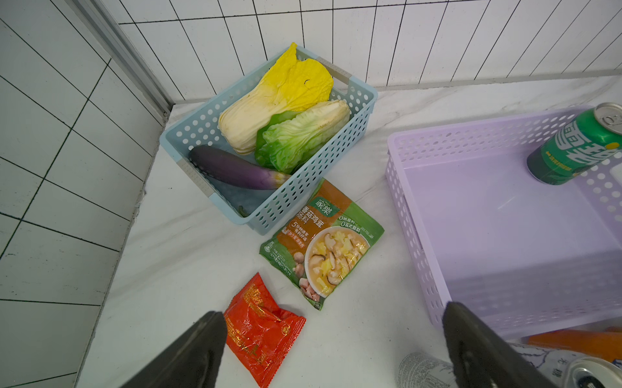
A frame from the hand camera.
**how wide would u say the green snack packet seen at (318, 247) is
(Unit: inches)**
5.6

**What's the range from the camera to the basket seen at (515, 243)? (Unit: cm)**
32.6

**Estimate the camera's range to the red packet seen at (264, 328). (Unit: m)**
0.271

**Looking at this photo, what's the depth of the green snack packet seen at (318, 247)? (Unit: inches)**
12.6

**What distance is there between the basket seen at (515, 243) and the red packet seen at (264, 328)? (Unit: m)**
0.374

